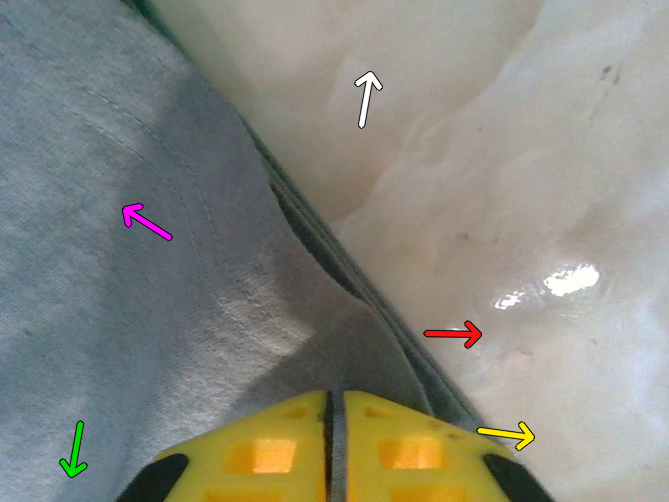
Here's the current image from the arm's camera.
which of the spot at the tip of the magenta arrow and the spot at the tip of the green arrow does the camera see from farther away spot at the tip of the green arrow
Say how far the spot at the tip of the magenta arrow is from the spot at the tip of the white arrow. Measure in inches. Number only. 2
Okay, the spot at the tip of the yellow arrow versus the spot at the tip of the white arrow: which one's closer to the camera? spot at the tip of the white arrow
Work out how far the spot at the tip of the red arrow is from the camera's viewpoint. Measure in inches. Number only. 4
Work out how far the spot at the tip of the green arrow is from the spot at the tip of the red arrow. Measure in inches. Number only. 5
